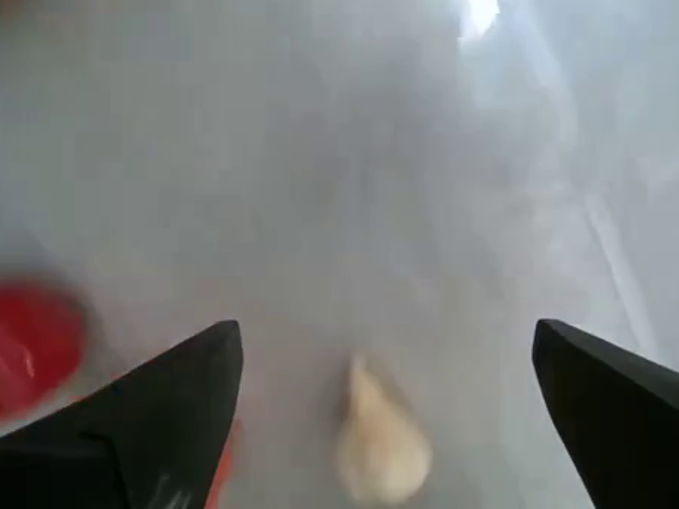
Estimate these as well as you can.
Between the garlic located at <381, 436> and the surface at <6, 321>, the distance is 17.3 centimetres.
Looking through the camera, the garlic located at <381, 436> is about 22.2 centimetres away.
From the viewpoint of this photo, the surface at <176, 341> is 26.3 centimetres away.
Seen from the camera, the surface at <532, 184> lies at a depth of 21.3 centimetres.
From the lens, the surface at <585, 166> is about 20.8 centimetres away.
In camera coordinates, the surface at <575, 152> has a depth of 20.7 centimetres.
